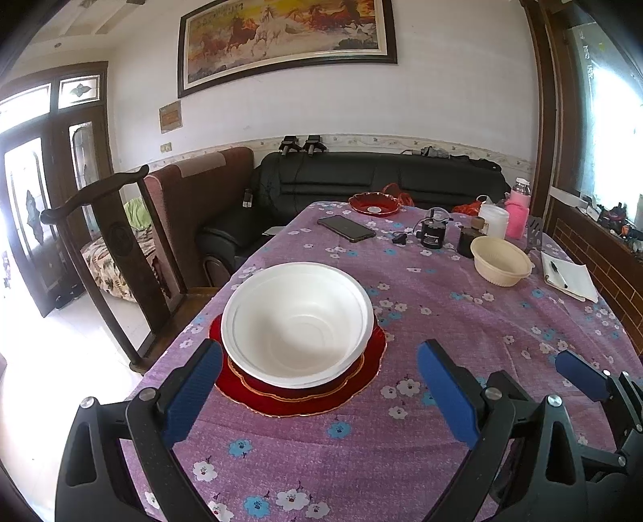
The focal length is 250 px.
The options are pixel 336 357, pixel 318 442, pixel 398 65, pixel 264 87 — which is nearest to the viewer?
pixel 318 442

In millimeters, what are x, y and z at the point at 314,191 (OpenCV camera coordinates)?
(-40, -528, 1596)

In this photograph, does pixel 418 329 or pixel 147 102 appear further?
pixel 147 102

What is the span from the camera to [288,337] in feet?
0.929

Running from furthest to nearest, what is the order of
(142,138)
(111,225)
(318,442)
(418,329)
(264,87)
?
(142,138) > (264,87) > (111,225) > (418,329) > (318,442)

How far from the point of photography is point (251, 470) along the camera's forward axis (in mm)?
165

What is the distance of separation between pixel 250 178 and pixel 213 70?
43.71 inches

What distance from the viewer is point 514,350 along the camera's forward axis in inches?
10.51

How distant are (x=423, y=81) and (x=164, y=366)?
2013 mm

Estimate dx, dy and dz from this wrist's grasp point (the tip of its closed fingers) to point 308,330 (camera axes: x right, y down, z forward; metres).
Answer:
(-0.014, 0.037, 0.158)

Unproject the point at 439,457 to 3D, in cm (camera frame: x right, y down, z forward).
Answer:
(11.6, 18.3, 16.9)

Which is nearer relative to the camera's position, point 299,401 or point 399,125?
point 299,401

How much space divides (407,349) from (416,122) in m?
1.738

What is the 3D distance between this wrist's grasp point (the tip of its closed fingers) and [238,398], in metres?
0.130

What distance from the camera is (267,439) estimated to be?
0.196 metres

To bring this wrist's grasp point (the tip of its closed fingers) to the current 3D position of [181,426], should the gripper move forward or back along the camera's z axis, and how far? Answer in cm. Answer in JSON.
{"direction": "back", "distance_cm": 6.7}

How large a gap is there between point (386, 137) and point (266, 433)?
1844 mm

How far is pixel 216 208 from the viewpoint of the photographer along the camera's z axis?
4.824 feet

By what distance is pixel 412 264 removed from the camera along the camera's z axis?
47.7 centimetres

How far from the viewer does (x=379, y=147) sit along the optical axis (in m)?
1.614

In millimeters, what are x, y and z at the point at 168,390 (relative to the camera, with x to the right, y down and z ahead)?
(-53, 42, 67)

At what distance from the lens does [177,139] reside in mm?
1864

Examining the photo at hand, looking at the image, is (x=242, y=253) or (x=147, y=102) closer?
(x=242, y=253)

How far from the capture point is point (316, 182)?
158.4 cm

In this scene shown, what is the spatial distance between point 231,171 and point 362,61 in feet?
4.088

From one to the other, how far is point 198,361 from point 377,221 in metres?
0.631

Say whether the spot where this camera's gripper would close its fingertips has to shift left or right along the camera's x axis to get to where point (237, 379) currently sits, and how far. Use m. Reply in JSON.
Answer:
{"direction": "left", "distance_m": 0.085}
